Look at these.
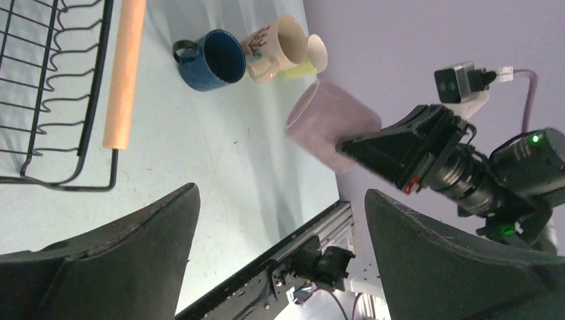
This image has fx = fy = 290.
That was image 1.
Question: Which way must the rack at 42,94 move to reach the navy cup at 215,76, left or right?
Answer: right

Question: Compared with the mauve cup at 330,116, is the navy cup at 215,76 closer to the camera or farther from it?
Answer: farther

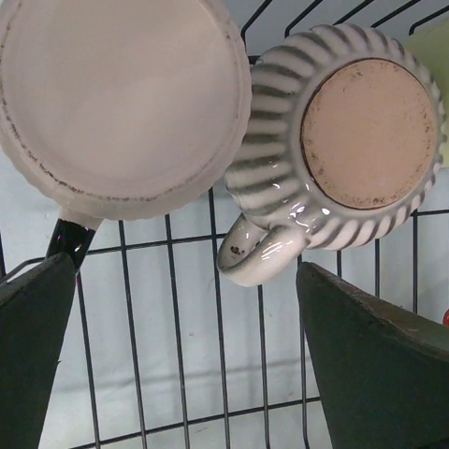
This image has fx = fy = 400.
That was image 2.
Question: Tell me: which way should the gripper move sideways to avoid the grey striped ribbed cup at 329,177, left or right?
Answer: left

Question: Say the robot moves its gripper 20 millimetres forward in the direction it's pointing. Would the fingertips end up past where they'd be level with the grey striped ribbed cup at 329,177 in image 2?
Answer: no

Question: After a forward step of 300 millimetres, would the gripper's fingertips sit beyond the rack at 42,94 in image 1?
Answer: yes

